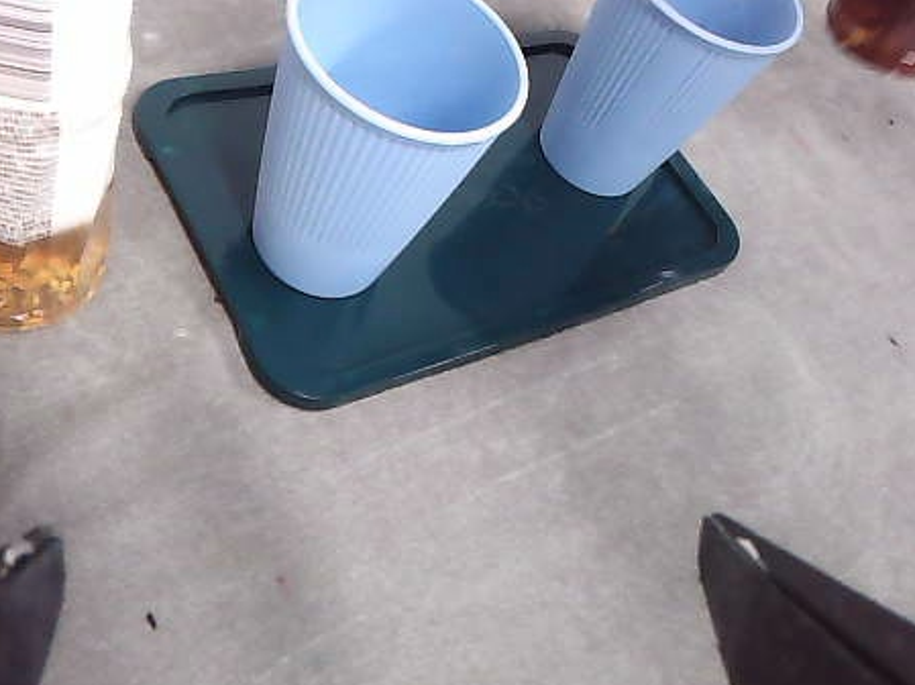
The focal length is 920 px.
Can you tell how far the tray at (390, 347) is from the camera? Use cm. Tell me briefly.
36.8 cm from the camera.

